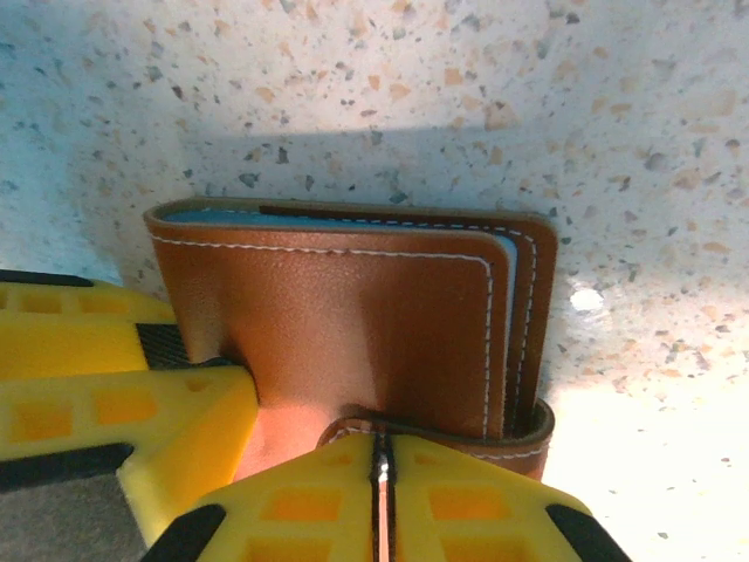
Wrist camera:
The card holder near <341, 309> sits 0.033 meters from the gripper's fingertips.
